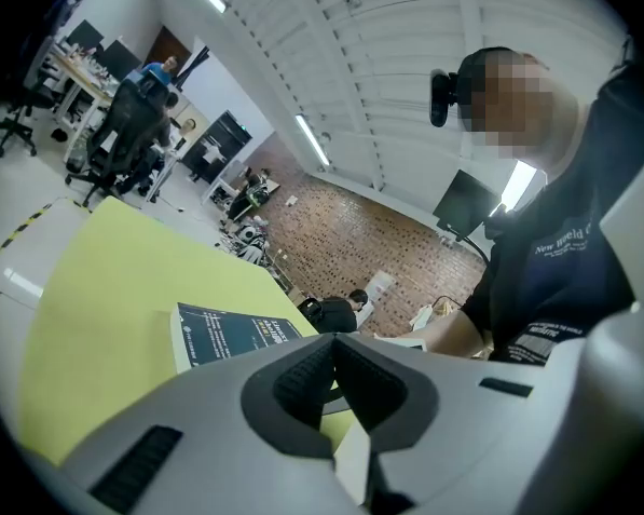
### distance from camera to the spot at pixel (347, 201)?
about 333.4 cm

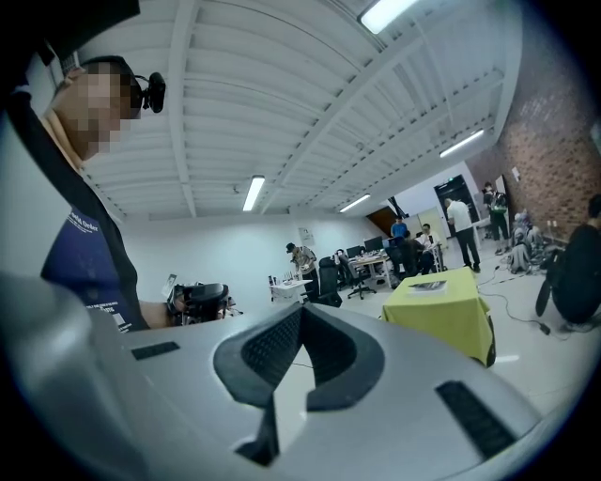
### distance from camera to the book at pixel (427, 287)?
about 71.4 cm

